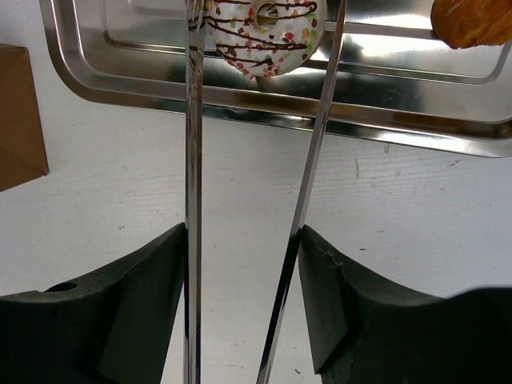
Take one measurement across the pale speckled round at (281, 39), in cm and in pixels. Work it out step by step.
Real size ≈ 6.6 cm
Endpoints: (214, 39), (319, 39)
Apparent size = 319 - 214 = 105 px
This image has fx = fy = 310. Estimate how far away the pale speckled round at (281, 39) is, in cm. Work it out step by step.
Distance = focal length * real size / apparent size = 310 * 6.6 / 105 = 19.5 cm
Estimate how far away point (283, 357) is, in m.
0.328
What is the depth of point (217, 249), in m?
0.289
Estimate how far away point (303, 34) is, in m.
0.173
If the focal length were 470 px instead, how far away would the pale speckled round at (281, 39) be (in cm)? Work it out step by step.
Distance = focal length * real size / apparent size = 470 * 6.6 / 105 = 29.5 cm
